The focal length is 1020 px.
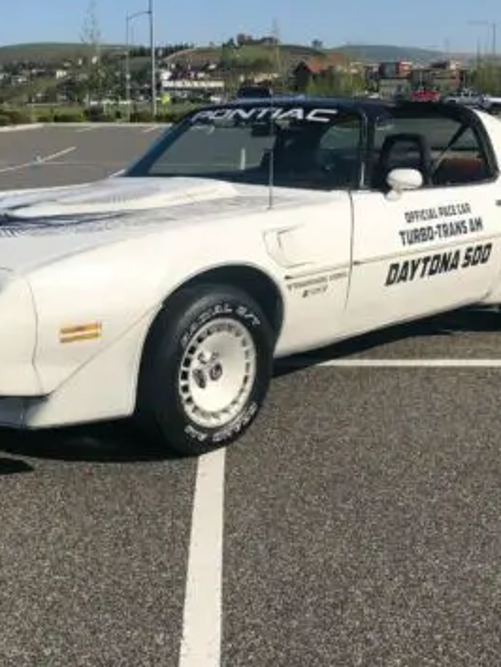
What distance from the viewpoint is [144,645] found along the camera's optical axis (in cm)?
282

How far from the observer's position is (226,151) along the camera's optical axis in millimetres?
5408

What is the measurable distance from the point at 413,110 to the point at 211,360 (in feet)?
7.42

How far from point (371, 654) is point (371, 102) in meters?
3.42

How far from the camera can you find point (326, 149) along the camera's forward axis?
16.9ft

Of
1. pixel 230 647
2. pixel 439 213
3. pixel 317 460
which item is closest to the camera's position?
pixel 230 647

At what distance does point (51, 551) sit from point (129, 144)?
26977 millimetres

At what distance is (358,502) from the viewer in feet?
12.4

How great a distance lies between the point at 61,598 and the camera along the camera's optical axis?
3060 millimetres

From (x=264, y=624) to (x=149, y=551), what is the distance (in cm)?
58

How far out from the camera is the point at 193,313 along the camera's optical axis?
3.93 m

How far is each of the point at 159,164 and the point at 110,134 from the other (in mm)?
31146

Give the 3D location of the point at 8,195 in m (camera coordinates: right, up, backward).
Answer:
(-1.21, 0.69, -5.03)

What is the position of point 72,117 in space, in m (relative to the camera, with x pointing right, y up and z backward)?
(-9.00, 10.91, -51.25)

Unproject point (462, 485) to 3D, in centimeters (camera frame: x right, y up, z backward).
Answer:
(81, -58, -396)

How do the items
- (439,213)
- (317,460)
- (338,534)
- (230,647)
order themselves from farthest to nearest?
(439,213) → (317,460) → (338,534) → (230,647)

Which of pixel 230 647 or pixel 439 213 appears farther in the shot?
pixel 439 213

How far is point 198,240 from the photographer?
4.03m

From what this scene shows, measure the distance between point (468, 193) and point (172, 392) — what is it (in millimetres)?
2427

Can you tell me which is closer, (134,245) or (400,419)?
(134,245)

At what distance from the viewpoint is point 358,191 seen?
498 cm

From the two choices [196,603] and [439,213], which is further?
[439,213]

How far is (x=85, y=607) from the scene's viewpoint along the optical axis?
9.87 ft
